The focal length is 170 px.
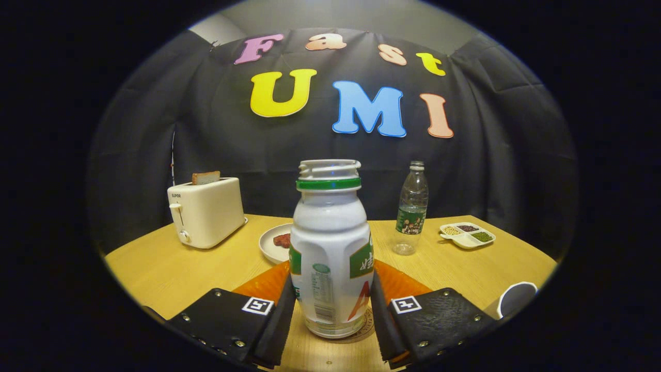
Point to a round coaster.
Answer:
[361,330]

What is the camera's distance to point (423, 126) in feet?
2.179

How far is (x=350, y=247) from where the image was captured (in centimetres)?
8.7

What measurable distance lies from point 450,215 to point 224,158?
1143 mm

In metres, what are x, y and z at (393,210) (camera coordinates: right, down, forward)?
(0.256, 0.089, 0.723)

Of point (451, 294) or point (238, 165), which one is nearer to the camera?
point (451, 294)

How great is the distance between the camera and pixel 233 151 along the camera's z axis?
0.593 meters

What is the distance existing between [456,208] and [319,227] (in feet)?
3.111

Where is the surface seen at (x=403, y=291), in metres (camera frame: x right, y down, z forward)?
(0.041, 0.069, 0.080)

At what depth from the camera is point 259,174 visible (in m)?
0.627

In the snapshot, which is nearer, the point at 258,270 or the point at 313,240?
the point at 313,240

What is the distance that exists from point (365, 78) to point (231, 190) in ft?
2.469

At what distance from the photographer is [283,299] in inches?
3.00

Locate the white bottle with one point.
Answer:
(331,253)

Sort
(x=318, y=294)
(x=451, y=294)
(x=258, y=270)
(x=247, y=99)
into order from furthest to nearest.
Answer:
1. (x=247, y=99)
2. (x=258, y=270)
3. (x=318, y=294)
4. (x=451, y=294)

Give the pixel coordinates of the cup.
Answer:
[516,299]

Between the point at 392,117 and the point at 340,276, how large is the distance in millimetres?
748

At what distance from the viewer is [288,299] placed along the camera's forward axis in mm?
85

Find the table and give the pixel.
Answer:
[155, 268]

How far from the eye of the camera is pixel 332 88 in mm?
593

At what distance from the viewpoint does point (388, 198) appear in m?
0.708
